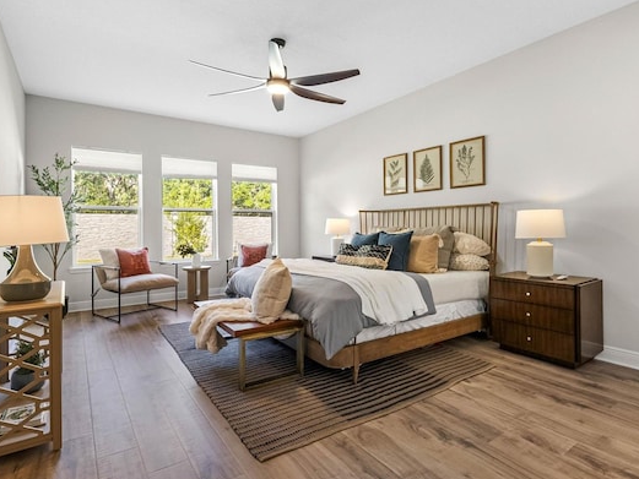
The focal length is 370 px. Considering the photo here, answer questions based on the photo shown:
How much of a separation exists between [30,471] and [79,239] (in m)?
4.26

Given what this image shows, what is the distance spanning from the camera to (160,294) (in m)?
5.83

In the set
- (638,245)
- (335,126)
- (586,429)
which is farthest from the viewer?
(335,126)

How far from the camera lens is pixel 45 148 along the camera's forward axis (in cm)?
514

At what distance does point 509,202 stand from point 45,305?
3.88m

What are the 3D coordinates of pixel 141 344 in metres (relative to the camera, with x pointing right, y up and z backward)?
(-1.74, -1.04, -3.73)

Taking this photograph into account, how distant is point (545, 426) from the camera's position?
2.06m

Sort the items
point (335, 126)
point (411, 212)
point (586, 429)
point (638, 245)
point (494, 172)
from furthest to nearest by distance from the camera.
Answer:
point (335, 126), point (411, 212), point (494, 172), point (638, 245), point (586, 429)

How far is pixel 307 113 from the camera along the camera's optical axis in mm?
5664

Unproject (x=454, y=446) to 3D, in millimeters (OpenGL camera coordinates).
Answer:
(713, -1090, -1911)

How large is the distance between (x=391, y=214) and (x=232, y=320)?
3002 mm

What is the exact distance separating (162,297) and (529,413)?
519cm

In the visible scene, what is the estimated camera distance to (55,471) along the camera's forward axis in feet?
5.94

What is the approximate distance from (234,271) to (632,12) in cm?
513

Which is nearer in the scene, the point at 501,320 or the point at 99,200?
the point at 501,320

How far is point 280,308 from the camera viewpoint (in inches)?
111

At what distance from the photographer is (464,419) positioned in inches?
85.7

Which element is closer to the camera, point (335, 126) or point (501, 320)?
point (501, 320)

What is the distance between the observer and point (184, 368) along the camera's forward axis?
122 inches

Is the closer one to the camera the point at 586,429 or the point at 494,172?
the point at 586,429

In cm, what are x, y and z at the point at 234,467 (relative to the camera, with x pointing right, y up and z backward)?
(-40, -110, -180)

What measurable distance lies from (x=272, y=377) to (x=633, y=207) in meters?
3.16

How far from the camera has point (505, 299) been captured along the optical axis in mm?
3269
